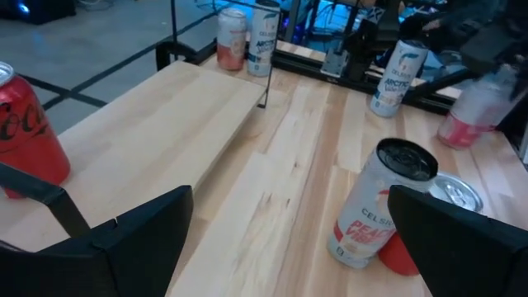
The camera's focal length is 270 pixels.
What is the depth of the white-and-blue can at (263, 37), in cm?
60.8
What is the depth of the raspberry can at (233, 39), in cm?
60.8
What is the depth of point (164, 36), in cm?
278.7
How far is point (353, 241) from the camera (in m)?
0.281
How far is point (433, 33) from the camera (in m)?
0.498
